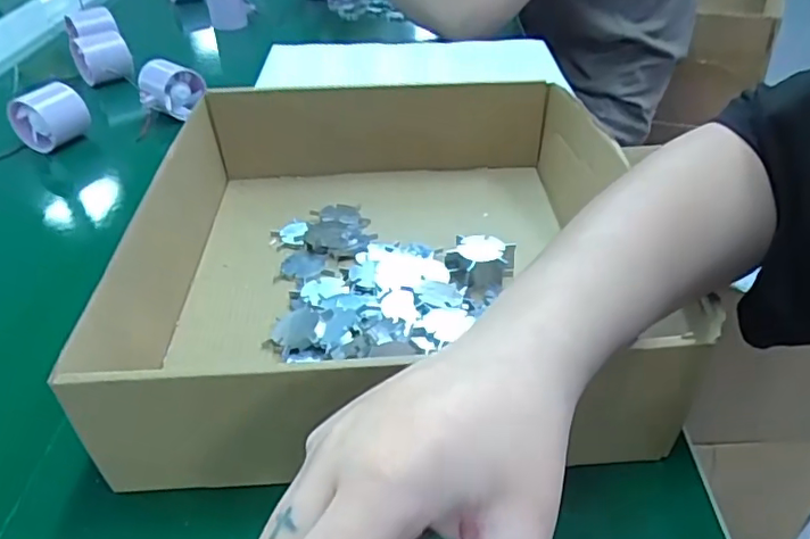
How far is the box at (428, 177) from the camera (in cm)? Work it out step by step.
Opposite edges: (59, 358), (726, 316)
Actual size ≈ 45.3 cm
Size in pixels = √((726 − 59)² + (358 − 316)²) = 668 px
Focal length ≈ 630 px
Distance from the camera = focal length × actual size / size in pixels = 630 × 45.3 / 668 = 42.7 cm
